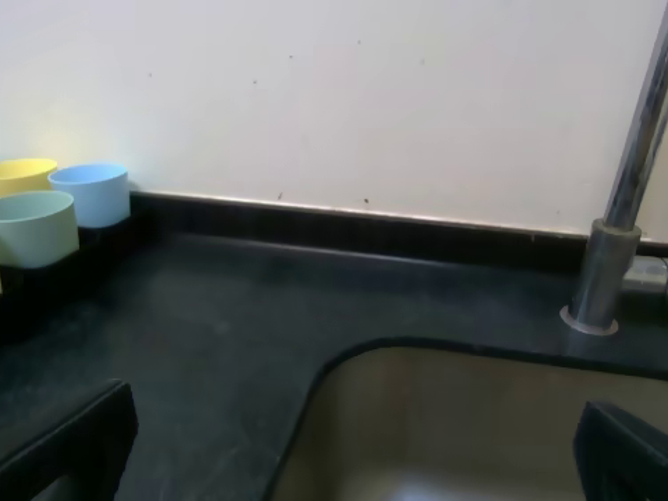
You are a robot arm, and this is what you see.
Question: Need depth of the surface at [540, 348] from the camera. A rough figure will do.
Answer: 36 centimeters

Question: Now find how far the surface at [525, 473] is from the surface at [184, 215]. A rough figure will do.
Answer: 44 centimeters

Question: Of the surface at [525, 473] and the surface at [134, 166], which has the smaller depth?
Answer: the surface at [525, 473]

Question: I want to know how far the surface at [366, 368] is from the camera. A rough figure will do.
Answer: 36 centimeters

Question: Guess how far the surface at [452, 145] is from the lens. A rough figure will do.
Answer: 45 centimeters

